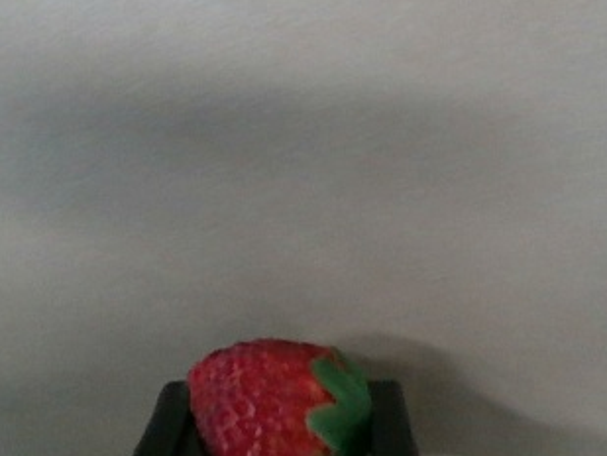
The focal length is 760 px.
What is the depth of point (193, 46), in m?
0.177
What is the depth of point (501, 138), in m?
0.158
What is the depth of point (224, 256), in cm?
17.5
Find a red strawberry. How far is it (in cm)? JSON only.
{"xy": [266, 421], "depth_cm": 13.5}
